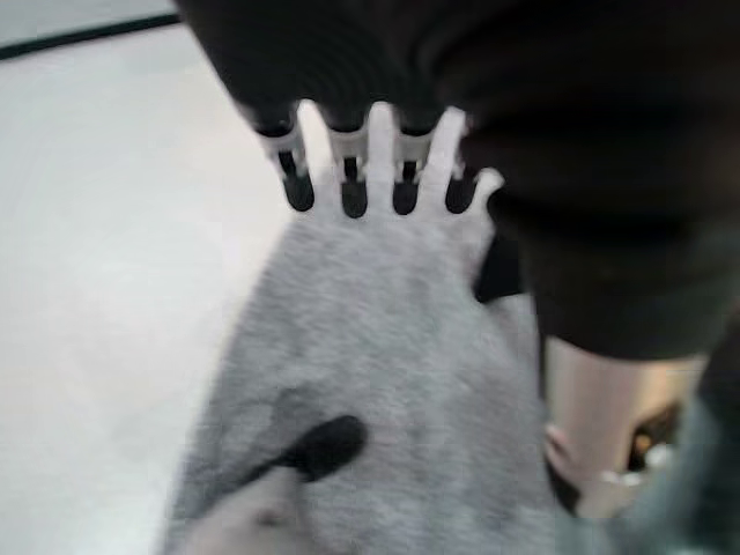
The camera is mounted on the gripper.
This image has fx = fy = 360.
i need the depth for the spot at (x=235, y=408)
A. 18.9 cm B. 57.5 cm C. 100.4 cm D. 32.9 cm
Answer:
B
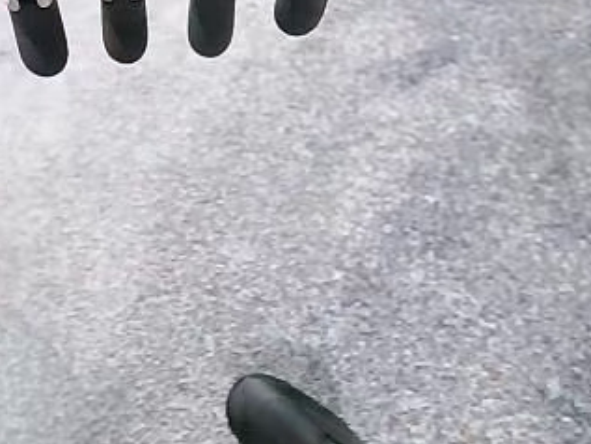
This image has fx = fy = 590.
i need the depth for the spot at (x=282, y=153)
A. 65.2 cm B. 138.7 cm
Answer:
A
